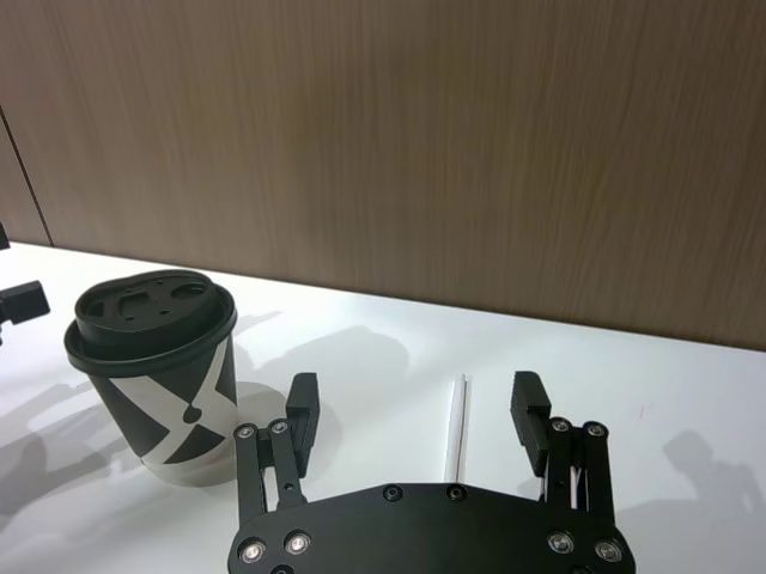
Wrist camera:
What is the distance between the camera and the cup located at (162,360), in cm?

about 23.4 cm

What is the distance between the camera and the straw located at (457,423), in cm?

about 32.0 cm

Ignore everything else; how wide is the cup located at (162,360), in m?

about 0.079 m

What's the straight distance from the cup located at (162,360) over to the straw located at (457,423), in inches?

about 7.5 in

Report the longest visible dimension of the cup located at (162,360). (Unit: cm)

about 12.0 cm

